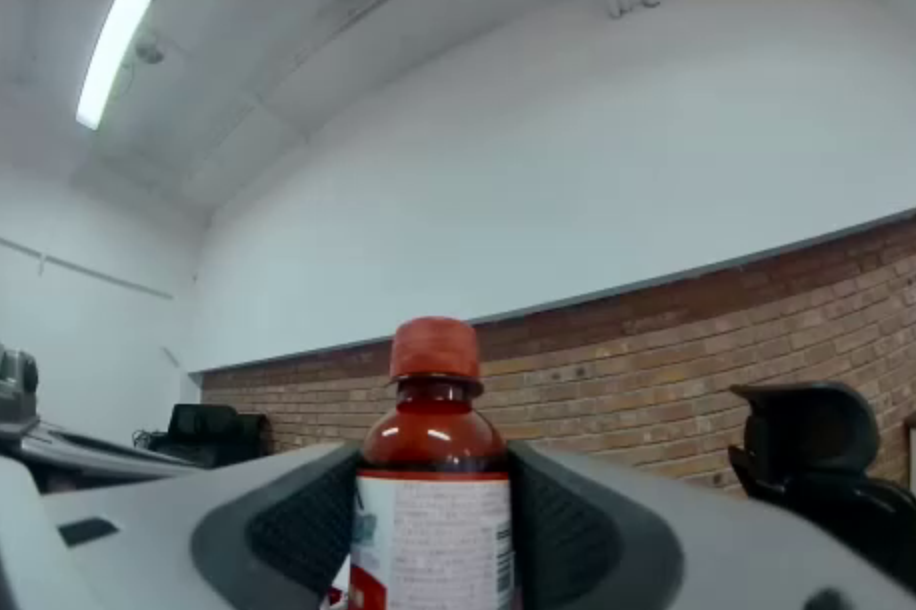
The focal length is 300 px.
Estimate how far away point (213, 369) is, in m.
2.00
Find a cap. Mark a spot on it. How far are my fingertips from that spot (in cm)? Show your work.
Where the fingertips would meet: at (417, 439), depth ≈ 10.7 cm
Cap: at (425, 345), depth ≈ 10.4 cm
Forward = object depth − fingertip depth = 10.4 − 10.7 = -0.3 cm
Right of the fingertips ≈ 0.3 cm
Down from the fingertips ≈ -3.6 cm
Total distance = √(forward² + right² + down²) = √((-0.3)² + 0.3² + (-3.6)²) = 3.6 cm
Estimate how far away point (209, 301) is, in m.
2.29
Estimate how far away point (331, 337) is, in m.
1.37
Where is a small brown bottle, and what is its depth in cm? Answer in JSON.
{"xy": [431, 519], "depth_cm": 7.8}
